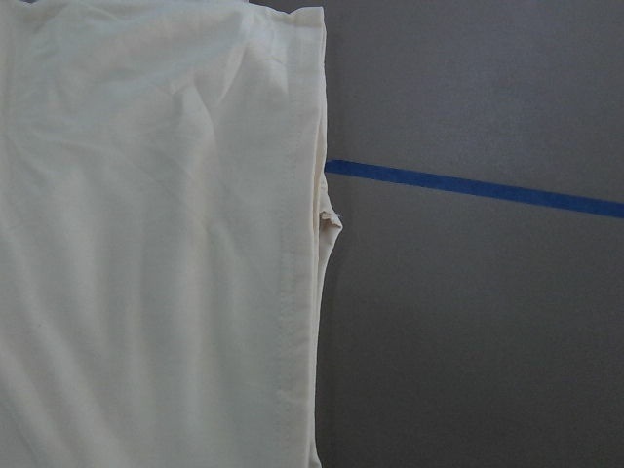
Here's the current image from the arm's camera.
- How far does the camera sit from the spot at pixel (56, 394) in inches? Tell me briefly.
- Approximately 9.8 inches.
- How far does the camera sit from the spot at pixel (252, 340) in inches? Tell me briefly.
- Approximately 10.1 inches.
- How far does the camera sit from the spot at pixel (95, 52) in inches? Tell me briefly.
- Approximately 12.4 inches.
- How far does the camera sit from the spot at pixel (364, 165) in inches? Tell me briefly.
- Approximately 11.5 inches.
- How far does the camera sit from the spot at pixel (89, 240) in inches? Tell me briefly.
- Approximately 10.9 inches.
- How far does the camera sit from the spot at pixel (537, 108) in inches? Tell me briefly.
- Approximately 11.8 inches.
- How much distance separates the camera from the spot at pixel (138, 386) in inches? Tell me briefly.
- Somewhere near 9.8 inches.
